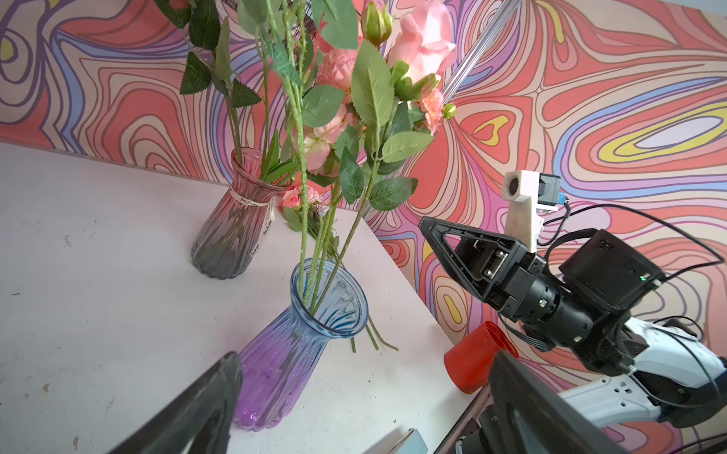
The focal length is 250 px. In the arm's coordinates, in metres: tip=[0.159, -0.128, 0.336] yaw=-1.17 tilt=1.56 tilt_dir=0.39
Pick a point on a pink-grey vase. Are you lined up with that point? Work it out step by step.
Pink-grey vase: at (228, 235)
Where the gripper would land if it went straight down: below the image
Gap right in the image ≈ -0.111 m
Gap up in the image ≈ 0.313 m
Image right, in the arm's axes = (cos(yaw), sin(yaw)) = (cos(-1.17), sin(-1.17)) = (0.390, -0.921)
Image up, in the arm's axes = (-sin(yaw), cos(yaw)) = (0.921, 0.390)
Move = gap right × image right + gap up × image up = -0.111 × (0.390, -0.921) + 0.313 × (0.921, 0.390) = (0.245, 0.224) m
Target = tip + move = (0.159, -0.128) + (0.245, 0.224) = (0.404, 0.096) m
Length of the move = √(0.245² + 0.224²) = 0.332 m
Lined up (within 0.02 m)? 0.332 ≥ 0.02, so no
